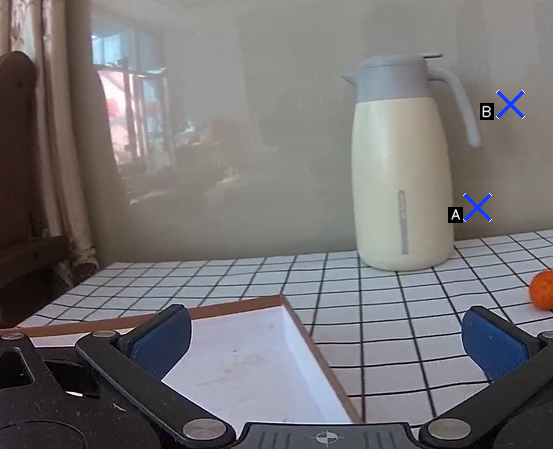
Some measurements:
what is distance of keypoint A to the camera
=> Roughly 59.4 cm from the viewpoint.
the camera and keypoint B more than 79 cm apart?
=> no
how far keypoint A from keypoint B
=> Roughly 17.2 cm in a straight line.
